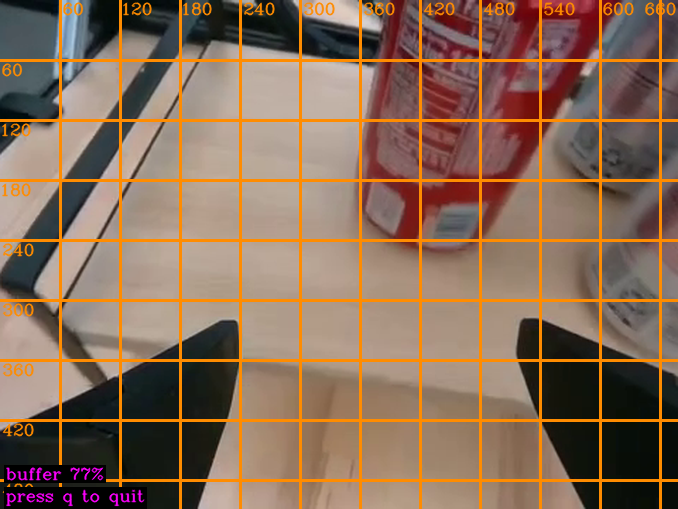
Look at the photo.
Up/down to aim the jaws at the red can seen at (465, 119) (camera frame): Up
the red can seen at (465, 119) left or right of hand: Right
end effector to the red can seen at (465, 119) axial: 6.2 cm
